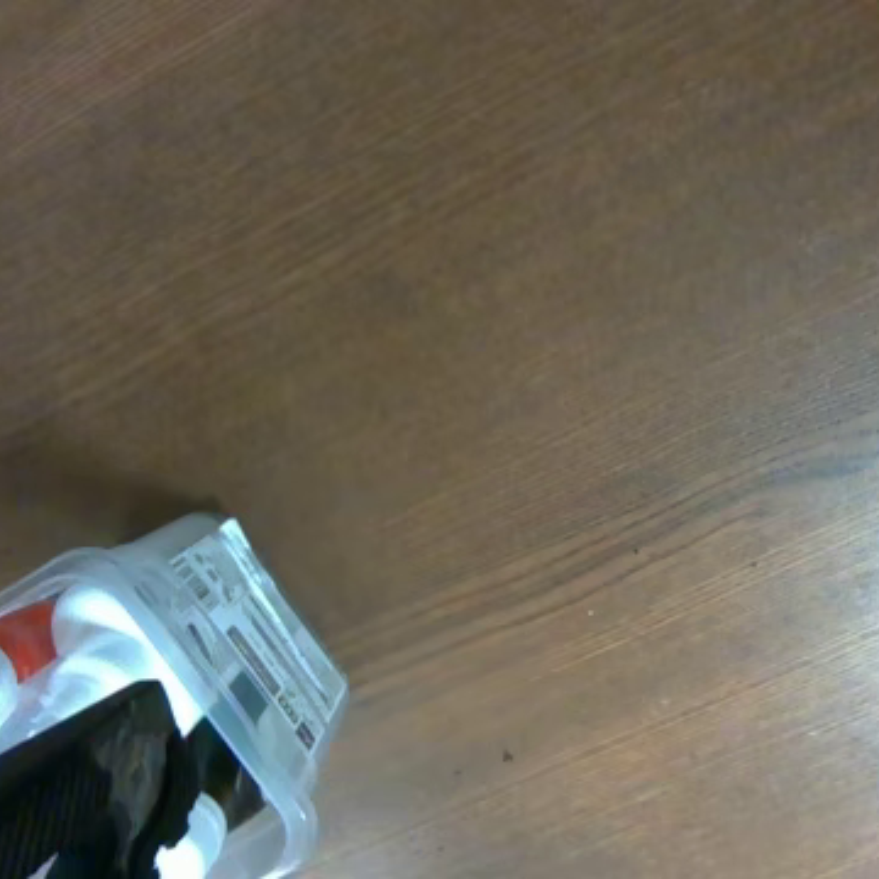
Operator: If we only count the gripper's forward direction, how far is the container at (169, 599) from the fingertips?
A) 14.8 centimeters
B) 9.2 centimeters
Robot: A
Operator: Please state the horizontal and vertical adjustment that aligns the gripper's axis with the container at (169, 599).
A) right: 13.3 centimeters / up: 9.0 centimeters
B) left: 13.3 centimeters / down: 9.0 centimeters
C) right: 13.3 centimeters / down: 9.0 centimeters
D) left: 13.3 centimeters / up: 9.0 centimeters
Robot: B
